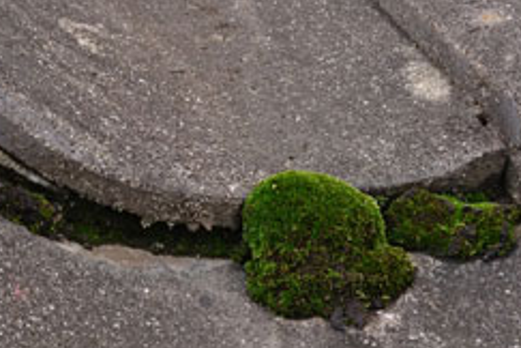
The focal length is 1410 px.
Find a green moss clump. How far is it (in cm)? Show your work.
Pixel: (318, 248)
Edges: (243, 211), (406, 288)
Span in the image = √((406 − 243)² + (288 − 211)²) = 180 px
Actual span ≈ 8.3 cm
Distance from the camera = focal length × actual span ÷ span in the image = 1410 × 8.3 ÷ 180 = 65.0 cm
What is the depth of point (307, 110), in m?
0.753
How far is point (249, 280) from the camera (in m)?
0.654
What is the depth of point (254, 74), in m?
0.789
